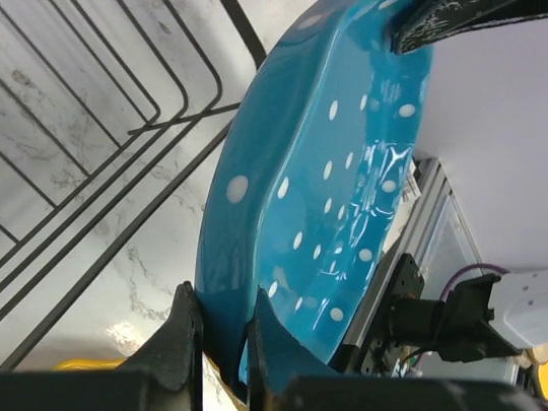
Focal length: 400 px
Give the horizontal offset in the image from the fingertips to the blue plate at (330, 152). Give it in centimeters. right by 4.9 centimetres
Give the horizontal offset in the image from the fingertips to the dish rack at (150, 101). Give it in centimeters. left by 6.4 centimetres
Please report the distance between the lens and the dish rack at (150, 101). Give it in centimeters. ~31.2 centimetres
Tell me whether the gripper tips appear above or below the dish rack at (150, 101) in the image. below
